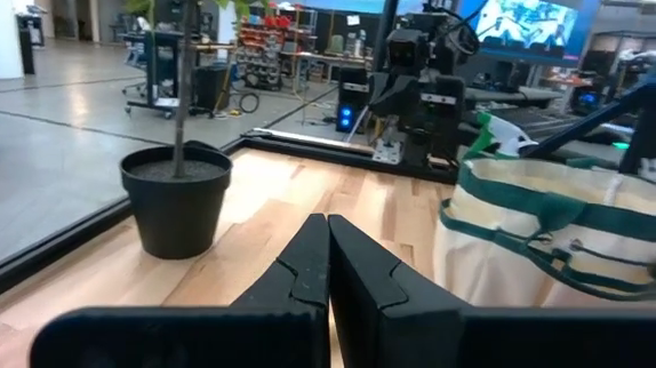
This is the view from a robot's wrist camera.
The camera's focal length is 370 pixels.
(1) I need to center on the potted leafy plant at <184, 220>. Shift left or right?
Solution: Left
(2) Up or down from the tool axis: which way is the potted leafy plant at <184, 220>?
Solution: Down
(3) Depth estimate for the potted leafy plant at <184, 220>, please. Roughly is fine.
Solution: 40 centimetres
